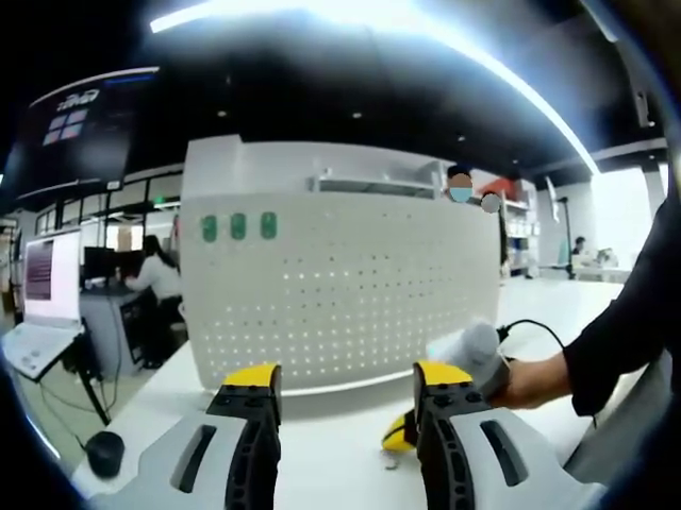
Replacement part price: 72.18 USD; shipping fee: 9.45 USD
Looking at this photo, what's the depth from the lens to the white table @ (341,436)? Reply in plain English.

The white table @ (341,436) is at a depth of 0.257 m.

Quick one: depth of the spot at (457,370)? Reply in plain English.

Relative to the camera, the spot at (457,370) sits at a depth of 0.091 m.

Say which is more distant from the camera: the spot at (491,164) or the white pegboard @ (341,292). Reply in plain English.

Seen from the camera, of the spot at (491,164) and the white pegboard @ (341,292) the further one is the spot at (491,164).

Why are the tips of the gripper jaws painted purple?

The tips of the gripper jaws are yellow, not purple.

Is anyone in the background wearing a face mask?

Yes, a person behind the board is wearing a light blue face mask.

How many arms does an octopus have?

An octopus has eight arms.

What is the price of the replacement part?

72.18 USD

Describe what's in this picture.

A two-jawed gripper faces an upright board full of small holes on a white table in an office-like room, with a person's hand holding a device on the right and other people in the background.

